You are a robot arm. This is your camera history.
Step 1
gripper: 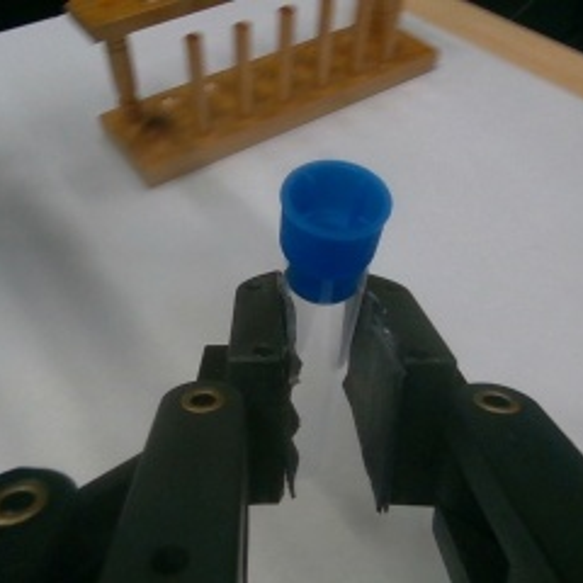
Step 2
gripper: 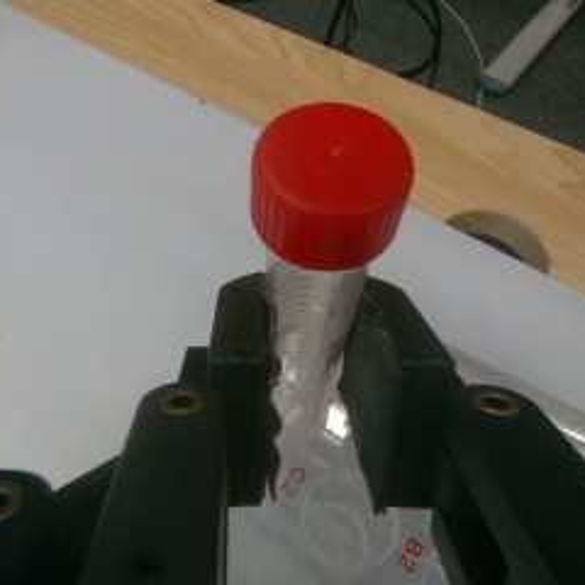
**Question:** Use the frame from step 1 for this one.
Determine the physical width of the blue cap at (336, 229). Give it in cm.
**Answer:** 1.3 cm.

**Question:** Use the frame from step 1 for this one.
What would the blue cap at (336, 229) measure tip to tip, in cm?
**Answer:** 2.0 cm.

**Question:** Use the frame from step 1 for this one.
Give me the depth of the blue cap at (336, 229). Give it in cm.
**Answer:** 7.0 cm.

